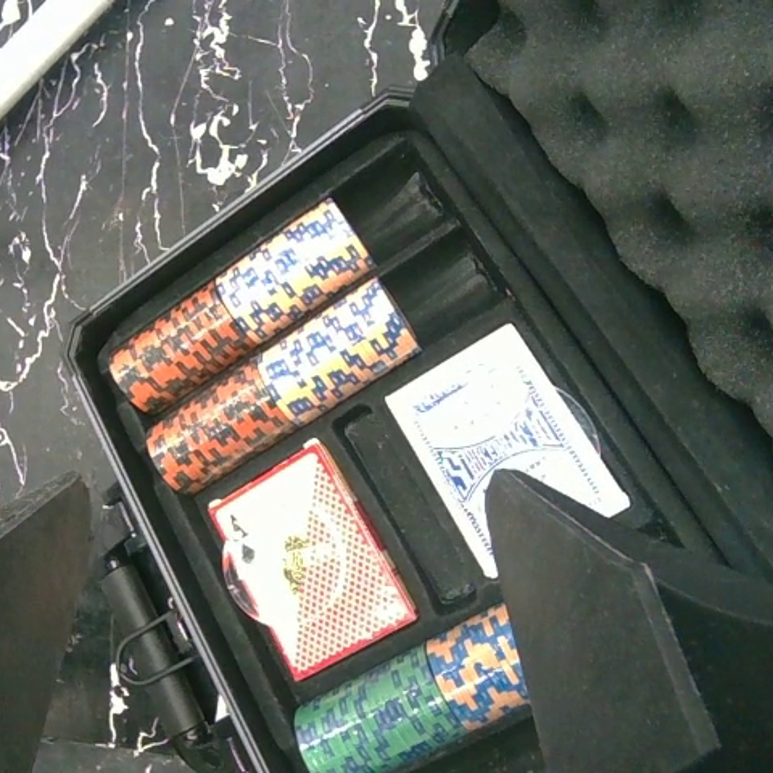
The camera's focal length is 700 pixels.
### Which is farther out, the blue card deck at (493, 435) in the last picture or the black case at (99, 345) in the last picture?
the black case

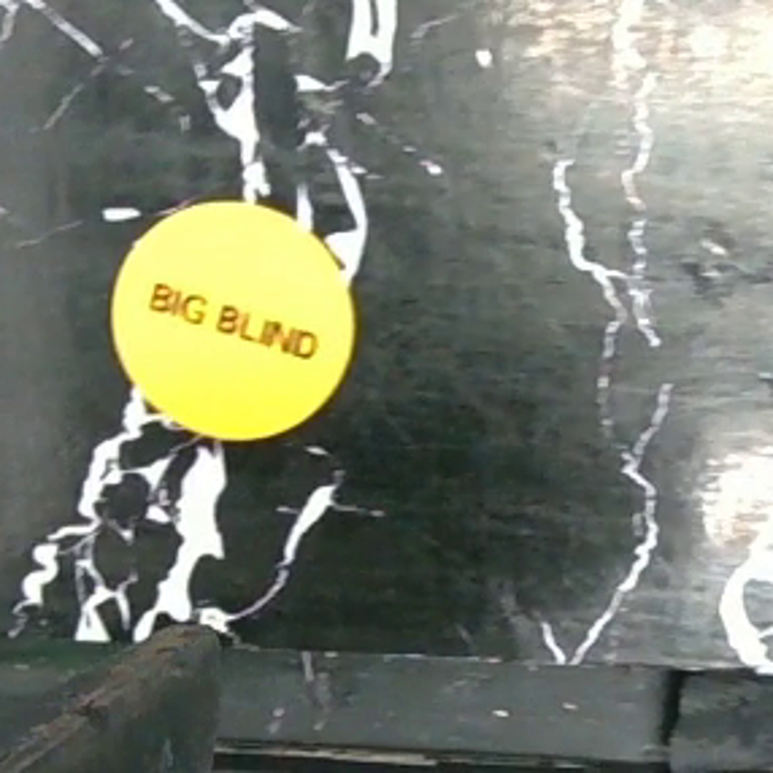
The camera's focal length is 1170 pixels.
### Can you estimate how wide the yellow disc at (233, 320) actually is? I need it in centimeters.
5.0 cm

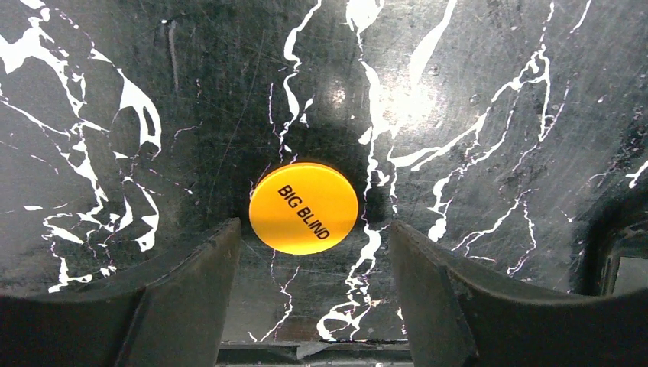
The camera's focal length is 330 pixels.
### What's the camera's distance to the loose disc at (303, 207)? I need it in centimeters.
14.2 cm

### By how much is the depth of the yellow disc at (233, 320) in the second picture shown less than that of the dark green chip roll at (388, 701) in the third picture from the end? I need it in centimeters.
5.1 cm

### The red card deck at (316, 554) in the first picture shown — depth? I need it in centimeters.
31.9 cm

